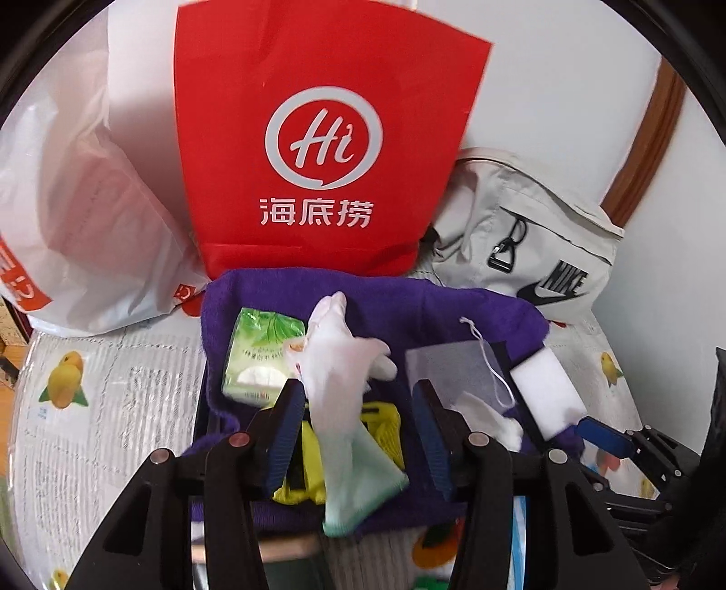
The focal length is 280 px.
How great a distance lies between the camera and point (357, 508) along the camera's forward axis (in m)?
0.134

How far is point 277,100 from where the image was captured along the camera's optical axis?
0.463 feet

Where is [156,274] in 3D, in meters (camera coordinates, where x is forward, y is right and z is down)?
(0.204, -0.184, -0.037)

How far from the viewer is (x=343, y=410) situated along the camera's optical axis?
154 millimetres

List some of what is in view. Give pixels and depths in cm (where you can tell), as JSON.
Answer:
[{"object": "red paper bag", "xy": [318, 136], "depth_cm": 16.9}, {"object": "green tissue pack", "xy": [259, 354], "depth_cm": 20.0}, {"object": "white plastic bag", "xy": [82, 204]}, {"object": "purple towel", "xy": [409, 309], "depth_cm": 26.1}, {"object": "beige Nike pouch", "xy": [531, 236], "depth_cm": 25.5}, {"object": "green cuff", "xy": [345, 400], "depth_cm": 15.7}]

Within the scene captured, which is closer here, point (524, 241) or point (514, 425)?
point (514, 425)

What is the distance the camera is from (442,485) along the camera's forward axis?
69 mm

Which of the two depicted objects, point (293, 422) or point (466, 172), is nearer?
point (293, 422)

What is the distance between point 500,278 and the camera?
0.284 meters

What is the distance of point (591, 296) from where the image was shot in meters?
0.314

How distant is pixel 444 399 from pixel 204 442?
0.623 feet

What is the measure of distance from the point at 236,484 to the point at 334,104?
0.210 m

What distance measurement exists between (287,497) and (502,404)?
0.205 m

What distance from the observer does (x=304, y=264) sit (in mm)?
266

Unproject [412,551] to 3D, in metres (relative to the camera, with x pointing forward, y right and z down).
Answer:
(0.155, 0.041, 0.181)

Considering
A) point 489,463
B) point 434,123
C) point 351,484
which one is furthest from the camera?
point 434,123

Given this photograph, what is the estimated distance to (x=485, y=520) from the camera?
0.148ft

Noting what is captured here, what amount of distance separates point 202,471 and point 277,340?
0.151 metres
